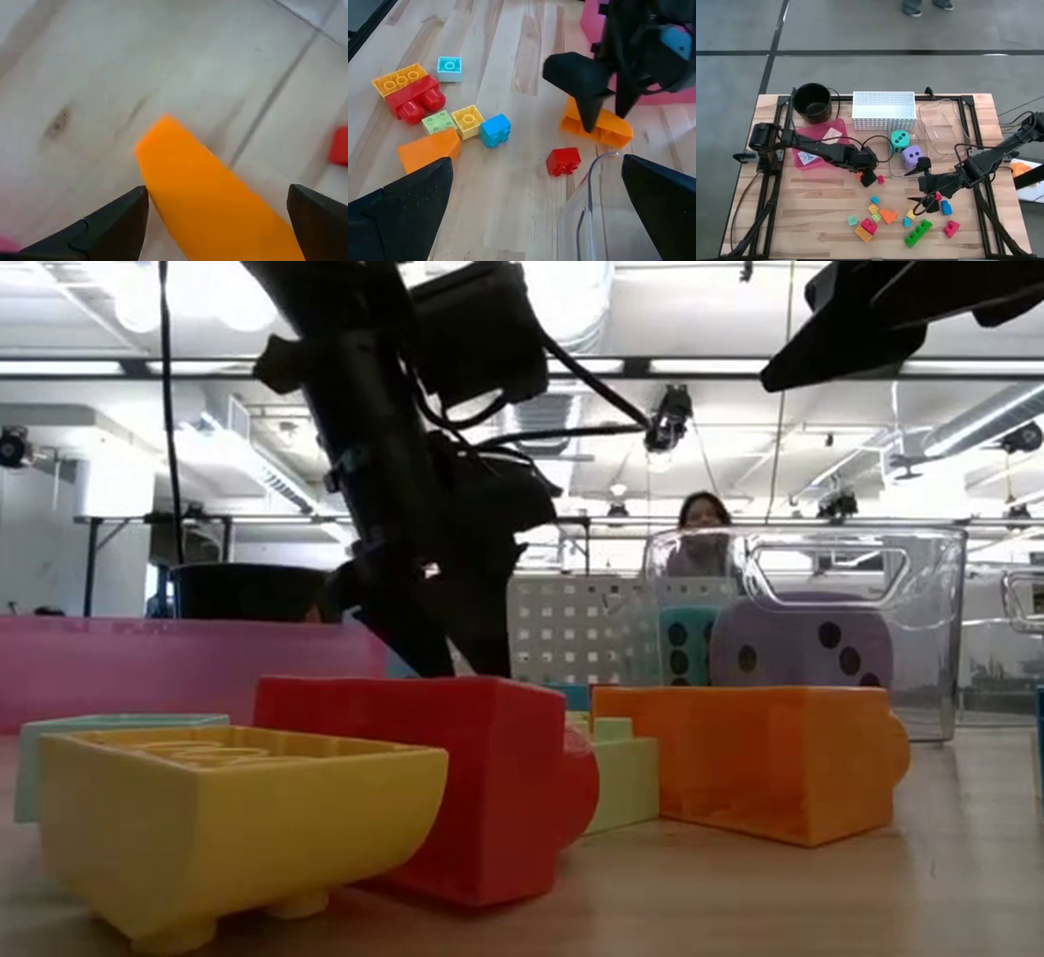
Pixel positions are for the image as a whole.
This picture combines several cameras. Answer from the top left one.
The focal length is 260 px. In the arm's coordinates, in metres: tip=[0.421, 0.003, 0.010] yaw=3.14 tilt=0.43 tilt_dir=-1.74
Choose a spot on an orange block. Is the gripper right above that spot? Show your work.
Orange block: pixel (214, 208)
Spot straight below the gripper: (220, 195)
Offset right in the image ≈ -0.002 m
Offset up in the image ≈ -0.005 m
Image right, in the arm's axes = (cos(yaw), sin(yaw)) = (cos(3.14), sin(3.14)) = (-1.000, 0.002)
Image up, in the arm's axes = (-sin(yaw), cos(yaw)) = (-0.002, -1.000)
Move = offset right × image right + offset up × image up = -0.002 × (-1.000, 0.002) + (-0.005) × (-0.002, -1.000) = (0.002, 0.005) m
Target = tip + move = (0.421, 0.003) + (0.002, 0.005) = (0.423, 0.008) m
Length of the move = √(0.002² + 0.005²) = 0.005 m
Lined up (within 0.02 m)? 0.005 < 0.02, so yes
